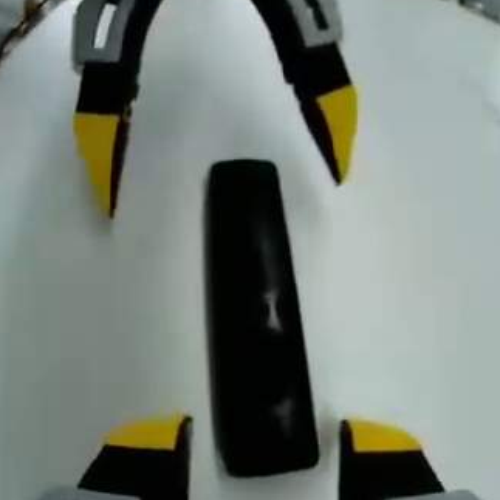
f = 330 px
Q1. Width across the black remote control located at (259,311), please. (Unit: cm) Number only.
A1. 3.8

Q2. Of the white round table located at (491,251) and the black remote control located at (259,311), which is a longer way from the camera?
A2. white round table

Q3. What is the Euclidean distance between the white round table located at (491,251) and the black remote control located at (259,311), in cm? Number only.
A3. 15.8

